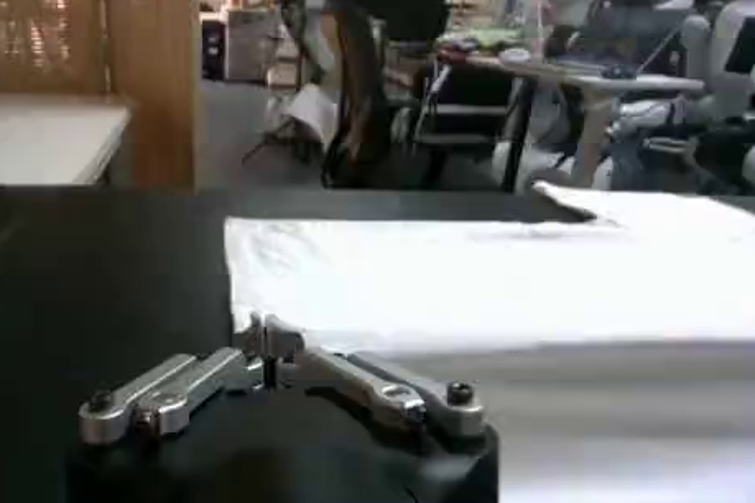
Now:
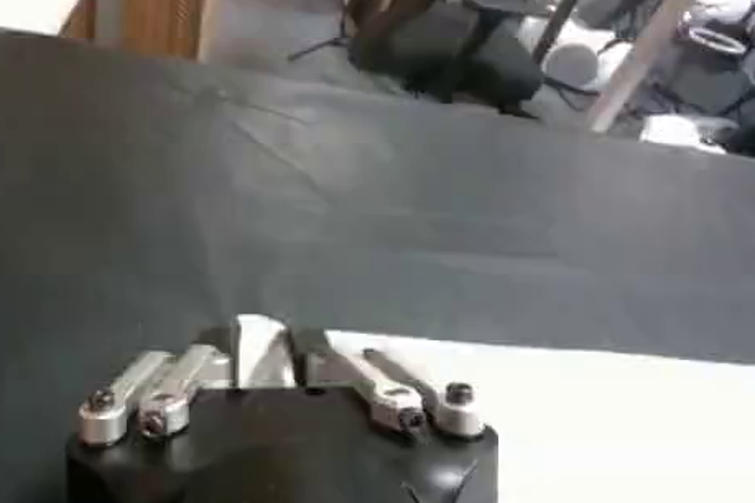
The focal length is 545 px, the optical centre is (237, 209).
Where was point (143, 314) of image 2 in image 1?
[154, 317]
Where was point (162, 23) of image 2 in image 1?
hidden
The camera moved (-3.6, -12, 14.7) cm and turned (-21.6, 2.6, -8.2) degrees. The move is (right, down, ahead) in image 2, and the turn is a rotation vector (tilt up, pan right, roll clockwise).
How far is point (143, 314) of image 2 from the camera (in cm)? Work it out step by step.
Same point in image 1: (154, 317)
Lens distortion: small
Corrected for the turn = (154, 317) rotated by (21.6, -2.6, 8.2) degrees = (128, 95)
Parallax in y = 95 - 314 = -219 px
Pixels from centre = 95 - 209 = -114 px
Depth = (focal length * move down - pixels from centre * move ahead) / parallax = (545 * (-12) - (-114) * 14.7) / (-219) = (-6540 - (-1675.8)) / (-219) = -4864.2 / (-219) = 22.2 cm
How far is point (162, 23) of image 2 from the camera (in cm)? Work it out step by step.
Same point in image 1: hidden, so can't triangulate
Depth ~ 93.7 cm
